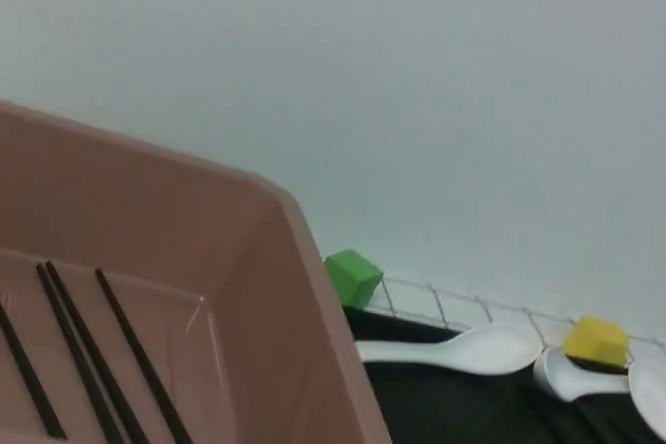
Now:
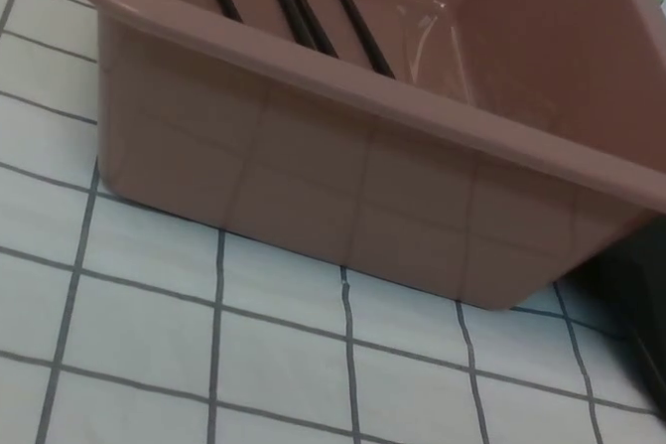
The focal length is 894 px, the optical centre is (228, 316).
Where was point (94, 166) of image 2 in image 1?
out of view
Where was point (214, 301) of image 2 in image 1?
out of view
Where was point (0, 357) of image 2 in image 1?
out of view
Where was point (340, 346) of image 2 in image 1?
out of view
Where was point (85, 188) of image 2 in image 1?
out of view
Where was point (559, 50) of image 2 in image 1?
[281, 348]
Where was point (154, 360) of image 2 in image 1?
out of view
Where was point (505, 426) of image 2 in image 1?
out of view
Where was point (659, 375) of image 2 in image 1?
out of view
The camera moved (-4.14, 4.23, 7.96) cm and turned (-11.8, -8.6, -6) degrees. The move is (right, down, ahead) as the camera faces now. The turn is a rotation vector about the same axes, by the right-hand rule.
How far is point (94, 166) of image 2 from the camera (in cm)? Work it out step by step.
Match in image 1: out of view, so can't triangulate
Estimated depth ~ 32.1 cm
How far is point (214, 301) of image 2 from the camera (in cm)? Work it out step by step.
Match in image 1: out of view, so can't triangulate
Estimated depth ~ 29.8 cm
